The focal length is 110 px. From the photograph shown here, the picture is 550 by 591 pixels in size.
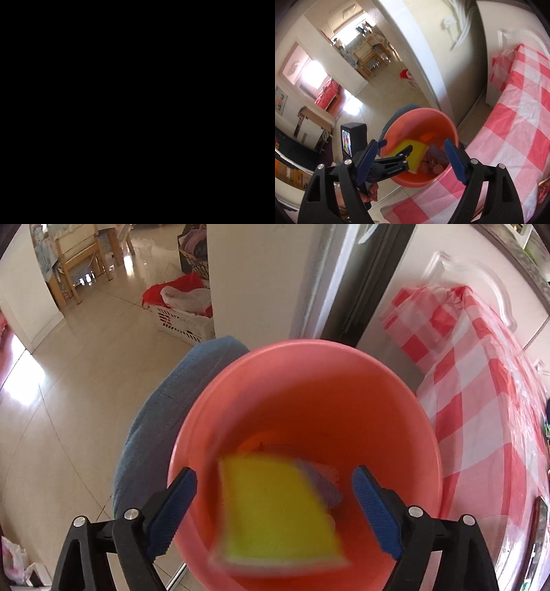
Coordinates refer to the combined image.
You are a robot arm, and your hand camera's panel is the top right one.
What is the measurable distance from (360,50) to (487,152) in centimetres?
215.7

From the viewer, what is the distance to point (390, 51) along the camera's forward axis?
2339mm

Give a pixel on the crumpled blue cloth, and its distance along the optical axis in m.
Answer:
(436, 153), 0.353 m

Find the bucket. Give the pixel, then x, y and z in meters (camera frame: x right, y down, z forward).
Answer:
(421, 120), at (0.034, 0.028, 0.348)

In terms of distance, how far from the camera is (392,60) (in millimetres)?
2025

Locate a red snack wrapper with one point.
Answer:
(543,189)

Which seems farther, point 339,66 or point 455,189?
point 339,66

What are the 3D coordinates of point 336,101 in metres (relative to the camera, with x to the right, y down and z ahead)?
(-2.328, -0.321, 2.676)

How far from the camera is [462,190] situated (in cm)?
10.8

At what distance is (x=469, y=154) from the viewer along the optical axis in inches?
5.23

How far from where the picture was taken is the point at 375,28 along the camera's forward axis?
1777mm

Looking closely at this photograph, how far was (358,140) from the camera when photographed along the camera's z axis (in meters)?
0.147

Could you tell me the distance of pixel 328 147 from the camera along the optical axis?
1.639 meters

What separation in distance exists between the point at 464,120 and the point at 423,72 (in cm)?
57.5

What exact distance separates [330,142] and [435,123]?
2337mm

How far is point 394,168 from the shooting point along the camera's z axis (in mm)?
162

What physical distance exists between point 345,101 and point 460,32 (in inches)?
104.32

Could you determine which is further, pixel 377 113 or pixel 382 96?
pixel 382 96

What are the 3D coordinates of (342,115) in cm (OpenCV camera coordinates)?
(-149.7, 7.9, 194.6)

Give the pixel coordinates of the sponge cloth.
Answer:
(412, 153)

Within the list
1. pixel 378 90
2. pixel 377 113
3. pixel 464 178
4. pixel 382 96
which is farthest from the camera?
pixel 378 90
